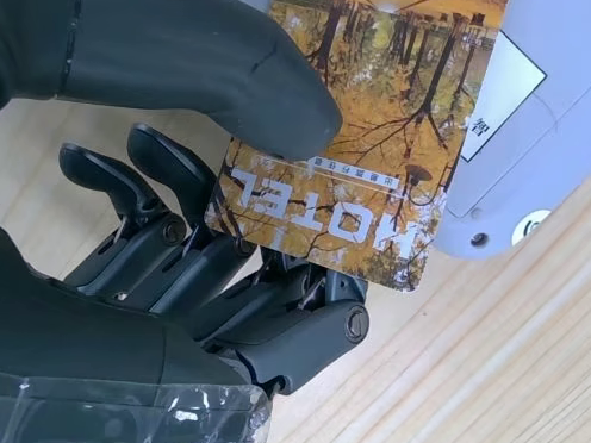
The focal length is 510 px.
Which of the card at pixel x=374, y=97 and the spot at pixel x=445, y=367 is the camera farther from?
the spot at pixel x=445, y=367
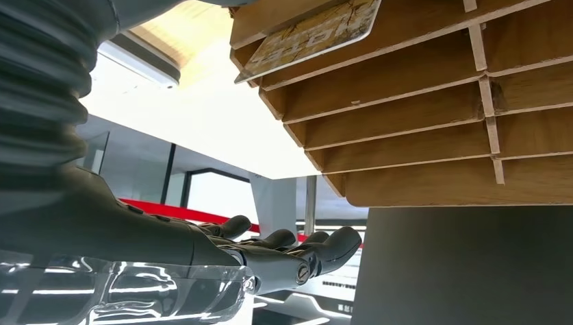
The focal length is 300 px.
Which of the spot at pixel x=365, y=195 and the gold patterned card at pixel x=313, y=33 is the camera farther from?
the spot at pixel x=365, y=195
